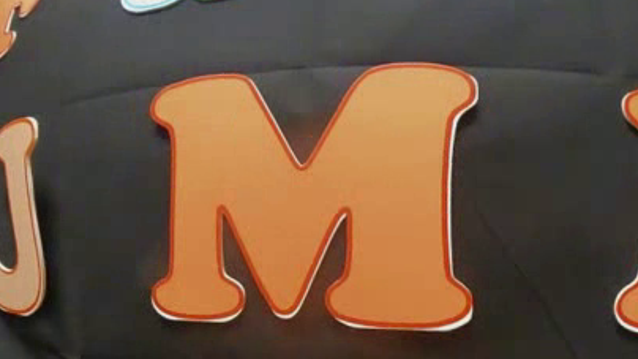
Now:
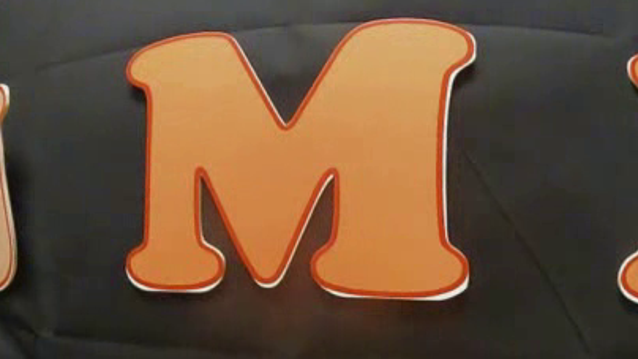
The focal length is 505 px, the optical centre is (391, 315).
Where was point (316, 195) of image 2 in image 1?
[330, 232]
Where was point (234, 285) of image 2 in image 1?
[253, 315]
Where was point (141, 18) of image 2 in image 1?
[161, 54]
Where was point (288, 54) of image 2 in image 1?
[302, 95]
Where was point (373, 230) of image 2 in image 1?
[383, 265]
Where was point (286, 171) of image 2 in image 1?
[302, 209]
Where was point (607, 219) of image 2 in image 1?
[603, 251]
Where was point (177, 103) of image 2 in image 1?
[199, 143]
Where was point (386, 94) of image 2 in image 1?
[394, 137]
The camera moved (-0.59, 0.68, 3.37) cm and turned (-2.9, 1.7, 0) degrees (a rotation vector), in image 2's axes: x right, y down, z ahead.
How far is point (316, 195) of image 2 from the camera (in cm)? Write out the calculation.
Same point in image 1: (330, 232)
Lens distortion: too large to triangulate
Depth: about 45.6 cm
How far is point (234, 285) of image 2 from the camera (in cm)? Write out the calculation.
Same point in image 1: (253, 315)
Lens distortion: small
Without the rotation = (253, 315) rotated by (2.9, -1.7, 0) degrees = (237, 289)
Disparity in y = 289 - 285 = 4 px, too small to triangulate
Depth: about 49.5 cm
